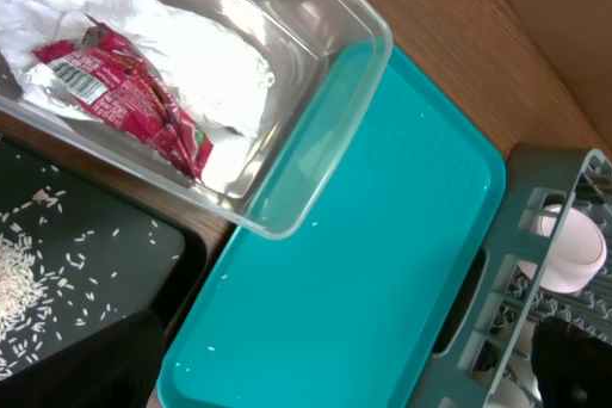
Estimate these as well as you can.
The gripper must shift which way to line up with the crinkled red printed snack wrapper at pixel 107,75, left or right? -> left
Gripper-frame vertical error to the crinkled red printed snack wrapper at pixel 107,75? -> up by 3.2 cm
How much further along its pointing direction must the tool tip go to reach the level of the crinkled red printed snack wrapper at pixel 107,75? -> 18.3 cm
